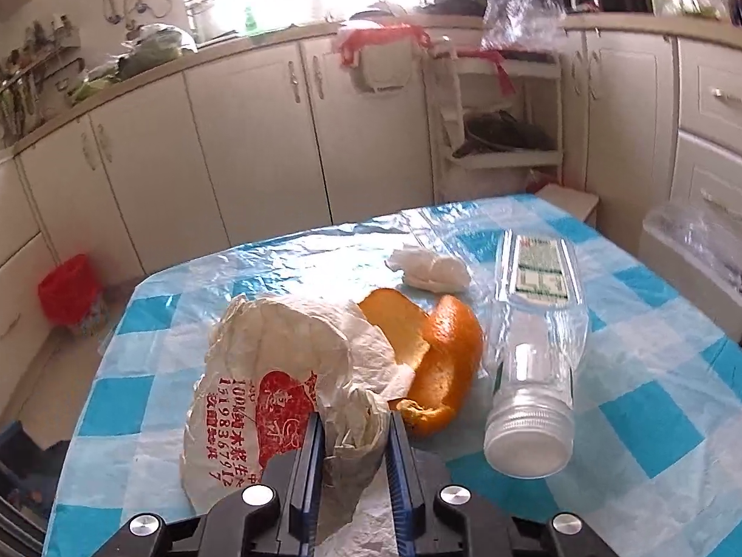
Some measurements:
1. In the picture, does the path from the orange peel to the white tissue wad go down or up?
Up.
2. With respect to the camera, is the orange peel moved farther or closer when it's brought to the white tissue wad?
Farther.
